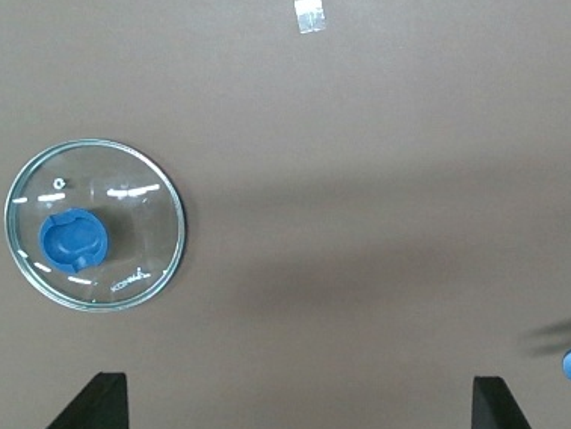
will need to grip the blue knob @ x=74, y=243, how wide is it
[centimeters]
6.1 cm
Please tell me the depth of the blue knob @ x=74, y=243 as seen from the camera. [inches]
20.3 in
